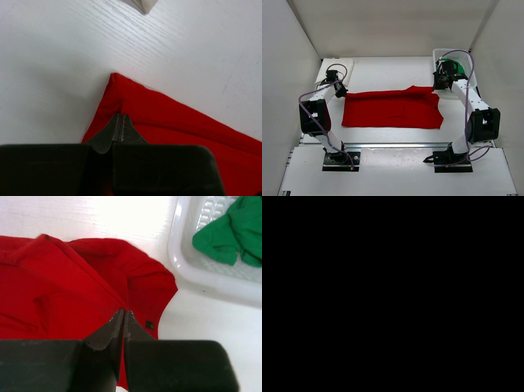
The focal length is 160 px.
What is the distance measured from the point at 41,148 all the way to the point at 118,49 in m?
0.157

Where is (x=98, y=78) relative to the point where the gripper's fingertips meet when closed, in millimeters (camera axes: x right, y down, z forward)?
(-29, -41, 33)

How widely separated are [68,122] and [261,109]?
0.975 feet

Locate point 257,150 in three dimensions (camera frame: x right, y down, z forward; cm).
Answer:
(23.3, 9.2, 28.5)

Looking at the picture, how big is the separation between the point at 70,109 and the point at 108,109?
45 mm

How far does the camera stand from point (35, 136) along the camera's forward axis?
190 millimetres

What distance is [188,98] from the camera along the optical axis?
8.66 inches

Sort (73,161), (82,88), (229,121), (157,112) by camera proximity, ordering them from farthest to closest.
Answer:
(229,121)
(157,112)
(82,88)
(73,161)

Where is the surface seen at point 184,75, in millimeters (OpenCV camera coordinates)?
(73, -31, 206)

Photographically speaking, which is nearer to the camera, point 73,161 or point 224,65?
point 73,161

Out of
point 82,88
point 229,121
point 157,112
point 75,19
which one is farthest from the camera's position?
point 229,121

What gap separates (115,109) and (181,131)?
11.0cm

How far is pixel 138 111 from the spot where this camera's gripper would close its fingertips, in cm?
5.7

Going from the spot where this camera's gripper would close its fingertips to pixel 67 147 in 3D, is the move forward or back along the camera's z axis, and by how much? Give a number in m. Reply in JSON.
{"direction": "back", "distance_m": 0.115}

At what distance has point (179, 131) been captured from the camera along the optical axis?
23.5cm

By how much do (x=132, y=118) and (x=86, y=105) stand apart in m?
0.061

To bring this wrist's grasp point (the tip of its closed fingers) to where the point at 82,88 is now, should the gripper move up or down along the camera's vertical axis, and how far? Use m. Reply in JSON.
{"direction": "up", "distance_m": 0.029}

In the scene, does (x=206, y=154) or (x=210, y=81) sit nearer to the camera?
(x=206, y=154)

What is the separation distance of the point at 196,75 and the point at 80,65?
0.145 m

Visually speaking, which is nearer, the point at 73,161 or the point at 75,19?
the point at 73,161

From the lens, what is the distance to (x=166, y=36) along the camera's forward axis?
0.601ft

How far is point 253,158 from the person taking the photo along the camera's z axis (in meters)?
0.286

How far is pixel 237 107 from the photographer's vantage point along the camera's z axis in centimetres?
24.6

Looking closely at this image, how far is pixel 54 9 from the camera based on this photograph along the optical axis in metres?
0.150

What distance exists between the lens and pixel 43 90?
17.4cm

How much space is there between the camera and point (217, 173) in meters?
0.032

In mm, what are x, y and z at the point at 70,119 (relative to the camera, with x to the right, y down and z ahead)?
(-69, 24, 192)
